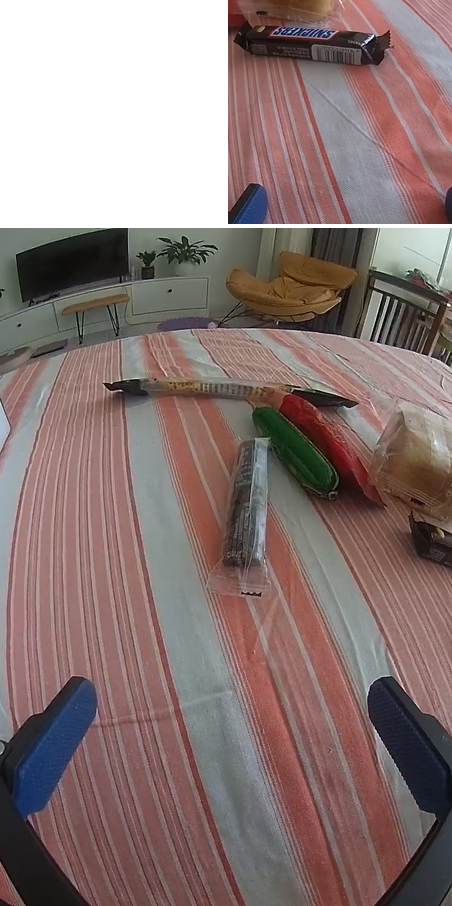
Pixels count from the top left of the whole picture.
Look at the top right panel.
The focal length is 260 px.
the surface at [427, 16] camera distance = 7.8 inches
distance to the surface at [272, 79] minus distance to the surface at [375, 163] = 1.5 inches
the surface at [444, 171] distance to camera = 4.7 inches
the surface at [425, 166] observed depth = 4.8 inches
sensor-to-surface at [383, 155] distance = 5.0 inches
